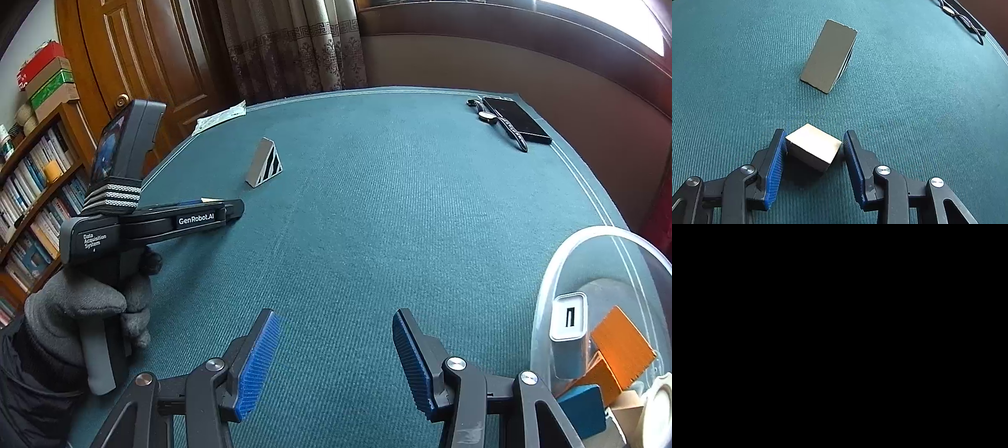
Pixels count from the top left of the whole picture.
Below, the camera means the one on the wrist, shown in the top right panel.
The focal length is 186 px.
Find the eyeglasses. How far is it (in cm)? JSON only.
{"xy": [957, 13], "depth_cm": 28.9}
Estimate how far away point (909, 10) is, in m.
0.272
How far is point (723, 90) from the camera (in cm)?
15.0
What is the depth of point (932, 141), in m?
0.129
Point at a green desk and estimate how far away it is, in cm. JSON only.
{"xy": [723, 69], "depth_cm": 16.5}
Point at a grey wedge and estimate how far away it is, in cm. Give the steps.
Pixel: (829, 56)
Edge pixels: (815, 88), (845, 25)
Size in the image = √((845 − 815)² + (88 − 25)²) = 70 px
Physical size ≈ 5.8 cm
Distance from the camera = focal length × physical size / size in the image = 186 × 5.8 / 70 = 15.4 cm
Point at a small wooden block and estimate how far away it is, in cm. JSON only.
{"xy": [812, 150], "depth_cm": 10.2}
